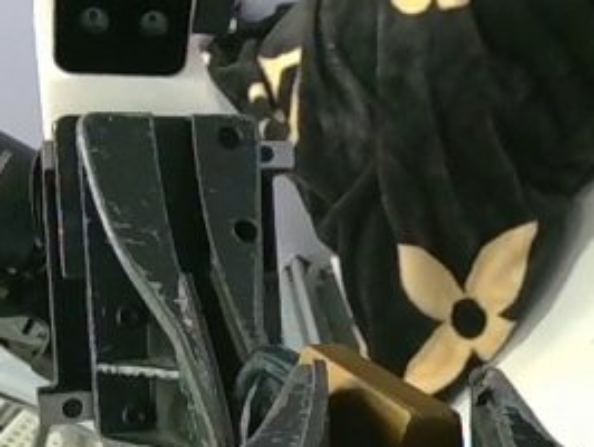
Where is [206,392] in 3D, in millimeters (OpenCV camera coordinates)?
(-22, 42, 217)

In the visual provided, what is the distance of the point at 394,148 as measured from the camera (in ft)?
1.967

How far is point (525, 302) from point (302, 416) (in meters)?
0.531

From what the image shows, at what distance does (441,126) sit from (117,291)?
14.37 inches

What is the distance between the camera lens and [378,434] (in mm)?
119

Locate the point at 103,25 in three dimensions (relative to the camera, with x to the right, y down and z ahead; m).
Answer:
(-0.058, -0.060, 0.283)

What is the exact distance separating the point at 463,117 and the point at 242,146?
1.108 ft

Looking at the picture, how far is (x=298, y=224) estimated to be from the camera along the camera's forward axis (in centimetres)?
94.8

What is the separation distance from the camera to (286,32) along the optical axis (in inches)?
29.43

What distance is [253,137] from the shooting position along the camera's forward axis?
0.283 m

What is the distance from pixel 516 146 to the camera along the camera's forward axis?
0.602 meters

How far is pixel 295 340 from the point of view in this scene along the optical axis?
0.875m

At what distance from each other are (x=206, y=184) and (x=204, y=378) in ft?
0.232

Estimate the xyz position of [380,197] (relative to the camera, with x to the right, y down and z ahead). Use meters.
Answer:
(0.060, -0.018, 0.614)

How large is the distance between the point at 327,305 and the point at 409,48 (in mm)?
346

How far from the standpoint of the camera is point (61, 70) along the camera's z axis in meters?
0.289

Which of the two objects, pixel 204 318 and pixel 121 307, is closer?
pixel 204 318

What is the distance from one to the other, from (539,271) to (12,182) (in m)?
0.391

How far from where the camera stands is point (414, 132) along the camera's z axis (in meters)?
0.594
